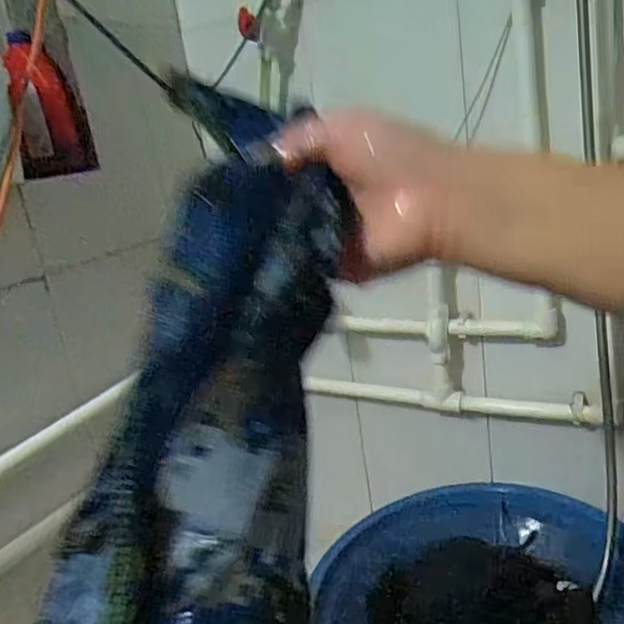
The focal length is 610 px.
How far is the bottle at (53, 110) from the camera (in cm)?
85.6
